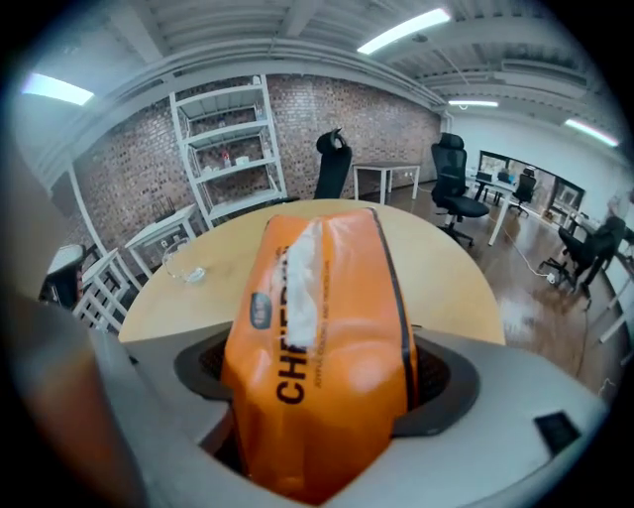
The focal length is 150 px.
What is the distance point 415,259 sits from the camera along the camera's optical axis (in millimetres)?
287

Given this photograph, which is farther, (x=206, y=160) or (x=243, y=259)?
(x=206, y=160)

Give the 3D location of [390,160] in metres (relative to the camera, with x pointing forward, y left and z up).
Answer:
(2.885, -1.600, 2.011)

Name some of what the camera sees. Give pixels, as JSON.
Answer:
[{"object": "orange bag", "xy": [322, 336]}]

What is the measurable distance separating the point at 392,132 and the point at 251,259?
3805 millimetres

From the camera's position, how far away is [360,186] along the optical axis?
284.4 centimetres

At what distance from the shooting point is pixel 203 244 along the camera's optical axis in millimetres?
490

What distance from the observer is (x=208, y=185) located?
1683 millimetres

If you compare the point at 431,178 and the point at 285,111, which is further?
the point at 431,178

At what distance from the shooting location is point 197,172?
1496 millimetres

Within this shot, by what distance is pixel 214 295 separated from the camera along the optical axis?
10.79 inches

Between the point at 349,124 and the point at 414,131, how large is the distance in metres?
2.138

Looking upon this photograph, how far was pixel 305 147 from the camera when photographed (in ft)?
6.741

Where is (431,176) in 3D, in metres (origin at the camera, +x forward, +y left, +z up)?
(3.864, -3.599, 2.367)

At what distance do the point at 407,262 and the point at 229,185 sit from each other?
2.315m

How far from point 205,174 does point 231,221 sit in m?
1.139

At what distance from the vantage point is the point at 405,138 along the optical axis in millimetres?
2778
